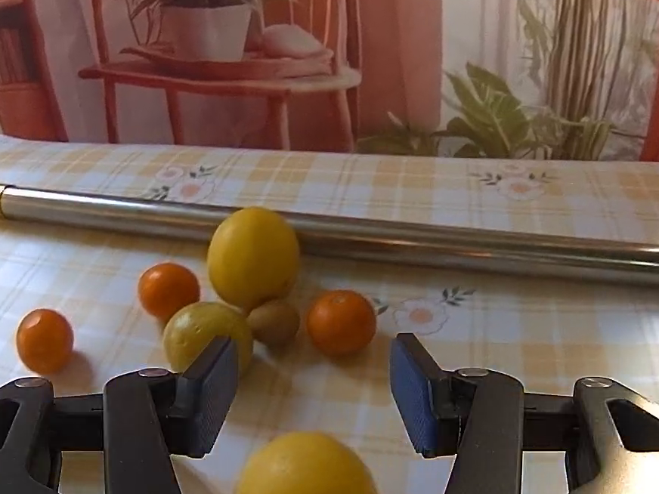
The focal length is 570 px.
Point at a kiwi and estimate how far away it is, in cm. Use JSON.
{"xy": [274, 324], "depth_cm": 30.7}
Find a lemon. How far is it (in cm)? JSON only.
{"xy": [305, 467], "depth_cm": 19.7}
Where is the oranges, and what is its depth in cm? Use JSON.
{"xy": [44, 340], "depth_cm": 29.2}
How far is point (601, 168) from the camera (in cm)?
45.8
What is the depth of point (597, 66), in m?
0.623
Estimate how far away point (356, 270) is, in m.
0.363
